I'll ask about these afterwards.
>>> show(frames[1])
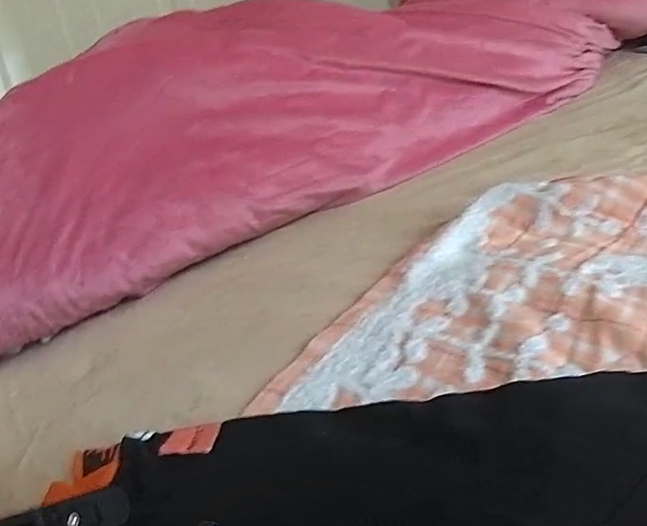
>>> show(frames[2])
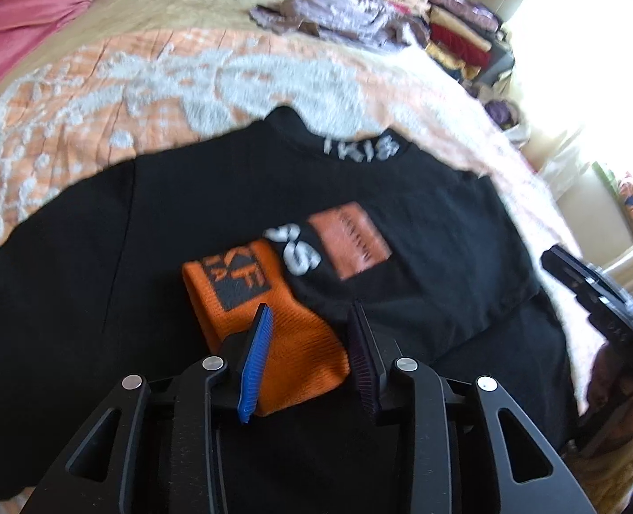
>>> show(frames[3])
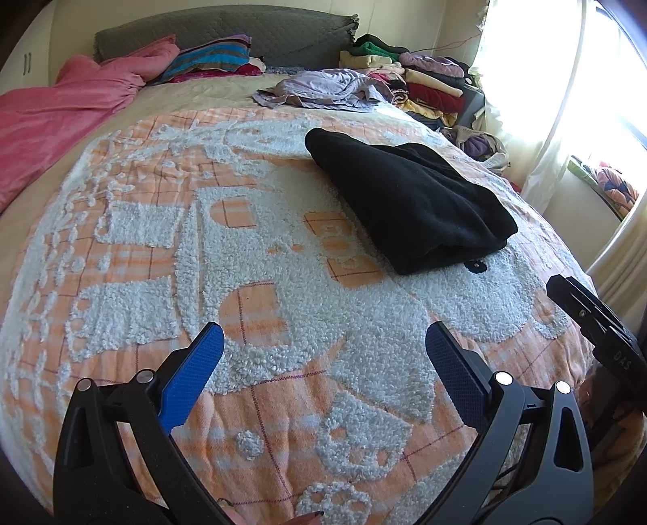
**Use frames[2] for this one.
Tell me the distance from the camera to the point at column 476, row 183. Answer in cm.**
27.1

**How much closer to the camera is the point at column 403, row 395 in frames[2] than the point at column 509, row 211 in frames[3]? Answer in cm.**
33.5

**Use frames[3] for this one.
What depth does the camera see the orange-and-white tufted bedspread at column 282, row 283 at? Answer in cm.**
19.2

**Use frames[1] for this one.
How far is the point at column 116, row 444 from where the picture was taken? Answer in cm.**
37.6

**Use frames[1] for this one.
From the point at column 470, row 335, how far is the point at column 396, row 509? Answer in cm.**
15.0

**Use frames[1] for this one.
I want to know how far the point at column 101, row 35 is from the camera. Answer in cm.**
188.7

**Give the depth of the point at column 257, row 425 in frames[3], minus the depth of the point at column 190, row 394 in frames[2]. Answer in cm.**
5.6

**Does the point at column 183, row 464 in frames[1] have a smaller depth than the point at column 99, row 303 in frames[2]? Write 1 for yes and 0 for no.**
0

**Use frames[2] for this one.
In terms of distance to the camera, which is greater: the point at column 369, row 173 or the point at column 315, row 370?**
point at column 369, row 173

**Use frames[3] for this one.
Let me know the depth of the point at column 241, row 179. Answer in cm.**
29.3

